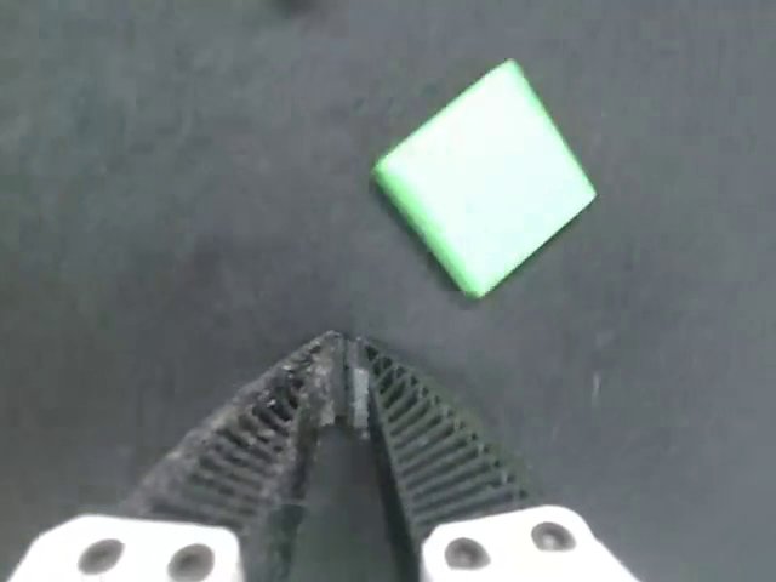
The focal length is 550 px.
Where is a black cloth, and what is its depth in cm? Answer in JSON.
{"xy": [144, 158], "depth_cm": 11.1}
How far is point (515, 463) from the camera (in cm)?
9.2
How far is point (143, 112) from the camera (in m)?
0.11
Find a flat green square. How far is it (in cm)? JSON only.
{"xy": [486, 176], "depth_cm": 12.4}
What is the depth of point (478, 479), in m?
0.09
